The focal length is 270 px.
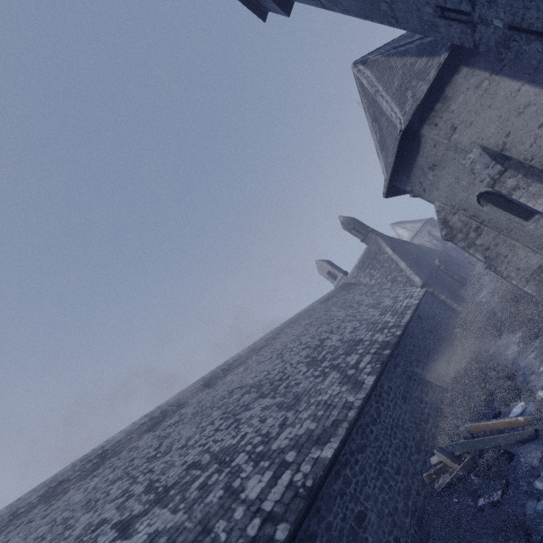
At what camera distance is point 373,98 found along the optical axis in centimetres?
1144

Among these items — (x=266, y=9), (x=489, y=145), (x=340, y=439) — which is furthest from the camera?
(x=266, y=9)

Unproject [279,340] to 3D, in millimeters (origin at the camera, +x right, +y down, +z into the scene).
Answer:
(520, 4465, 17531)

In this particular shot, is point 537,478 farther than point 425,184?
No

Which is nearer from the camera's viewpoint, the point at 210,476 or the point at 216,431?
the point at 210,476

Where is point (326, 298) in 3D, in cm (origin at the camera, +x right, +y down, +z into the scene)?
(506, 247, 2512)

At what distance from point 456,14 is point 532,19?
1690 millimetres

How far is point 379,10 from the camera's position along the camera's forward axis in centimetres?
807

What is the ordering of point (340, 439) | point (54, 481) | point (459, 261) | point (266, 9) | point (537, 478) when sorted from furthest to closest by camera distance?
point (459, 261) → point (266, 9) → point (54, 481) → point (340, 439) → point (537, 478)

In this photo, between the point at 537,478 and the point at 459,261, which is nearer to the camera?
the point at 537,478

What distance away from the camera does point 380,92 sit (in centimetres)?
1090

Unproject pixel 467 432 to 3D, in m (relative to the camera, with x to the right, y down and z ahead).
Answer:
(5.29, 4.35, 7.35)

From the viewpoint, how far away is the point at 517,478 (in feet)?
17.8

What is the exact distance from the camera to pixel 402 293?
19375mm

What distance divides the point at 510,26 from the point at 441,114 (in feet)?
10.2

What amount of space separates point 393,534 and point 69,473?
10625 mm

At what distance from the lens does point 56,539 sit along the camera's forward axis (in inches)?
275

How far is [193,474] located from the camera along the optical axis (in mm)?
7789

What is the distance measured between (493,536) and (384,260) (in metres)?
21.1

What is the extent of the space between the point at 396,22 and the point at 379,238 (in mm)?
19042

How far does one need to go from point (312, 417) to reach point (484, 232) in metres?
9.75

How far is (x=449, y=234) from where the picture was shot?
37.2 feet

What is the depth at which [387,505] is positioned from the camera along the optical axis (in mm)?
6688
